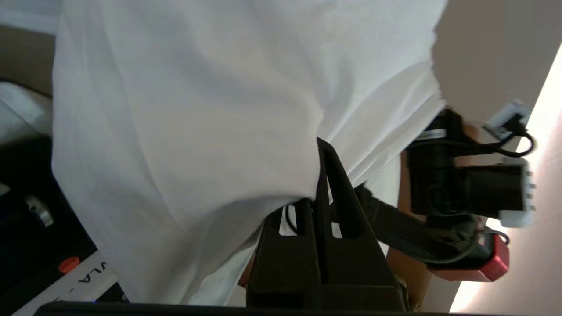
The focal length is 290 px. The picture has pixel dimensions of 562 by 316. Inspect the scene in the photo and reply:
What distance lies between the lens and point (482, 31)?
0.82 metres

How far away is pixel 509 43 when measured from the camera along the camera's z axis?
79.3 cm

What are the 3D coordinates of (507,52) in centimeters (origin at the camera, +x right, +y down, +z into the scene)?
(63.4, -30.7, 80.4)

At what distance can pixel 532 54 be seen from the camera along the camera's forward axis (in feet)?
2.54

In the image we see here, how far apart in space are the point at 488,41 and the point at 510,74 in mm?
114

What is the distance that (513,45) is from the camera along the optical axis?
31.11 inches

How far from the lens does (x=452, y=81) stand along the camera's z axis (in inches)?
35.35

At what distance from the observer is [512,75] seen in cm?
81.7

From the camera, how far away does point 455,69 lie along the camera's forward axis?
35.44 inches

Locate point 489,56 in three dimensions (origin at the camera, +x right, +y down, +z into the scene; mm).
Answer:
(603, -307, 833)

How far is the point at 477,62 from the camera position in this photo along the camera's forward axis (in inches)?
33.64

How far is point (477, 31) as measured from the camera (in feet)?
2.72

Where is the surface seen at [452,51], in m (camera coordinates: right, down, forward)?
(0.517, -0.337, 0.871)
